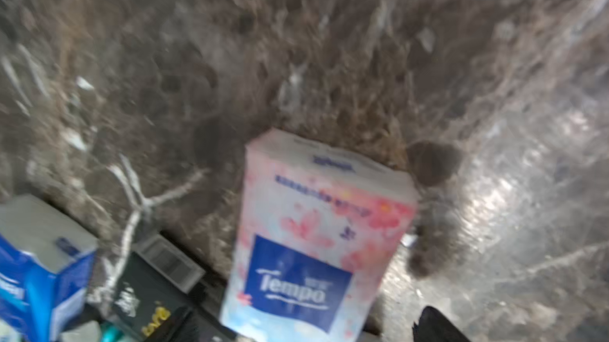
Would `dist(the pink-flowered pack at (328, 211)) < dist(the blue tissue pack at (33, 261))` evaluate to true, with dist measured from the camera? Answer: Yes
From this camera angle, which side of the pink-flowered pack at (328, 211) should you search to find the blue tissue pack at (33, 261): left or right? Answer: Left
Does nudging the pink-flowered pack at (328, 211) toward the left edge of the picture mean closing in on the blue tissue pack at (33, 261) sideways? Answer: Yes
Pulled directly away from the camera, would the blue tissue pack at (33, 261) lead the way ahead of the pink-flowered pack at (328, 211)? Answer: Yes
